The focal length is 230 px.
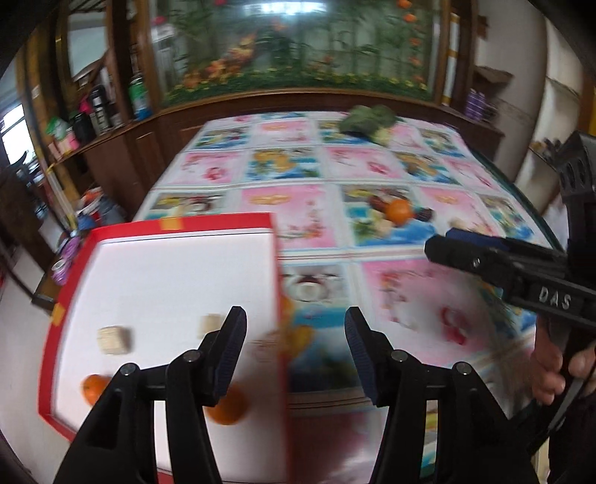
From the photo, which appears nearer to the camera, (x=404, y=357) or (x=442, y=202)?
(x=404, y=357)

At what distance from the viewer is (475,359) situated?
0.149 metres

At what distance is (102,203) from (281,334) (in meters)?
1.622

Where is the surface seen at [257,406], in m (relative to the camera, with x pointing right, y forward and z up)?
(-0.028, 0.139, -0.113)

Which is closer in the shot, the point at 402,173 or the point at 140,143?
the point at 402,173

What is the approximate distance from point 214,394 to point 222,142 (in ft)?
1.639

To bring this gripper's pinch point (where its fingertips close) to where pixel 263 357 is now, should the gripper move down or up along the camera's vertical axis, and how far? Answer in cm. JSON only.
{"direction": "down", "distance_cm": 4.7}

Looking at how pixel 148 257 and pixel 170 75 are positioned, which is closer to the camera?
pixel 148 257

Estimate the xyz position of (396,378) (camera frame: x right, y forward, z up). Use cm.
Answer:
(3.6, 6.7, -4.4)

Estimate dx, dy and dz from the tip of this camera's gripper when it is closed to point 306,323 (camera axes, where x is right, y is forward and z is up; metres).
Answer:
(0.009, 0.059, -0.026)

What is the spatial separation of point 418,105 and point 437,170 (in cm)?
108.3

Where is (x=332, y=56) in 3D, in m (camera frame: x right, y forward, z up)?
(0.207, 0.924, 1.091)

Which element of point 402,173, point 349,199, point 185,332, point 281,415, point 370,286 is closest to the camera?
point 281,415

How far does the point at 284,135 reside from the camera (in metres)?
0.463

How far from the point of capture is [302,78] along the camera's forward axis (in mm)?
1011

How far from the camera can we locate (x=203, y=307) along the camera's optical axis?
0.622 feet

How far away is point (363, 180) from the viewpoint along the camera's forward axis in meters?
0.334

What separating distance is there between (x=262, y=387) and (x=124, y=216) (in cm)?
165.4

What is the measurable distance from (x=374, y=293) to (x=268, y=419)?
5.68 inches

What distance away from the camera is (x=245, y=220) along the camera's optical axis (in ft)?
0.792

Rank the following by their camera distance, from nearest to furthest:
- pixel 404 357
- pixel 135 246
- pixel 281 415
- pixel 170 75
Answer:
1. pixel 404 357
2. pixel 281 415
3. pixel 135 246
4. pixel 170 75

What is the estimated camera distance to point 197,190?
0.324m

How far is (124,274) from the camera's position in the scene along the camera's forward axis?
8.14 inches

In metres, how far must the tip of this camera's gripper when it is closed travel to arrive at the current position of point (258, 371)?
0.068

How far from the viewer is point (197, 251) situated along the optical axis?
23.3 cm

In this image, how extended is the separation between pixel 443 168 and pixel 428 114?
3.620 ft

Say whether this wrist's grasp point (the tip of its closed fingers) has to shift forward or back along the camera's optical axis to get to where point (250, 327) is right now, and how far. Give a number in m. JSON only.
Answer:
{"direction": "forward", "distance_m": 0.050}
